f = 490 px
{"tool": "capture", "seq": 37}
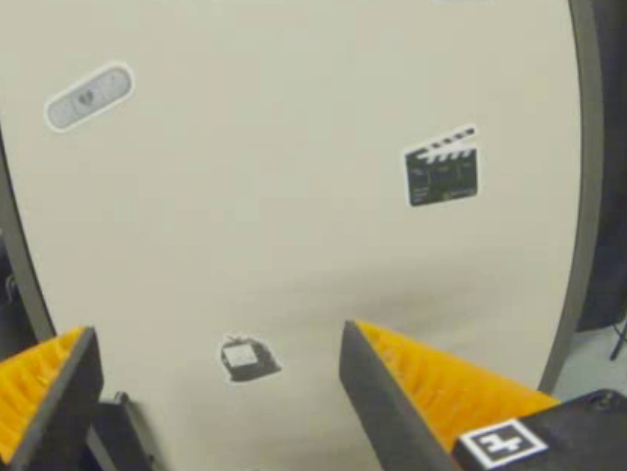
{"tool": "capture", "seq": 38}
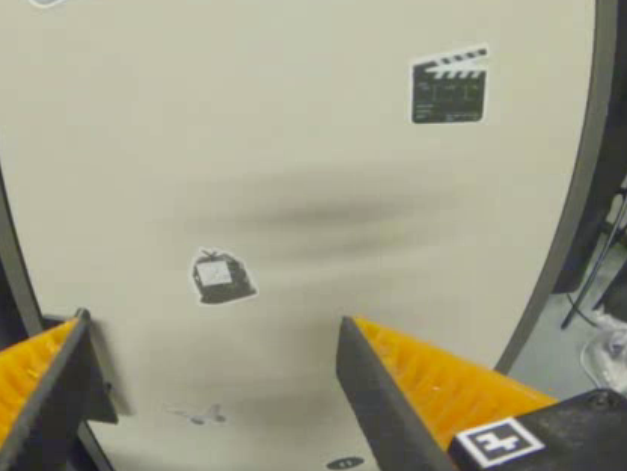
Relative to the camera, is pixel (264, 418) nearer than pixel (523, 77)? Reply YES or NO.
NO.

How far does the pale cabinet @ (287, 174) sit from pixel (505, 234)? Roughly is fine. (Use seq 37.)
5 inches.

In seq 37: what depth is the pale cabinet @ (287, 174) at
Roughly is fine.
10 inches.

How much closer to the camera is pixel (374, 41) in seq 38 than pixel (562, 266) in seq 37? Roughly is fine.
3 inches.

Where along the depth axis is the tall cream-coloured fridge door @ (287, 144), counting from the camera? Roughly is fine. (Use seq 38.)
9 inches.

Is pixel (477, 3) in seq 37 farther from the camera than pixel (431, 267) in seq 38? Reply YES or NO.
NO.

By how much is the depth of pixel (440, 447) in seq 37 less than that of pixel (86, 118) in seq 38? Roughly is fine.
5 inches.

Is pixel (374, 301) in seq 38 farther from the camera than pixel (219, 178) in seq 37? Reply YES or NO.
YES.

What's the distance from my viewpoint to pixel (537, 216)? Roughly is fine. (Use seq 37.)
11 inches.

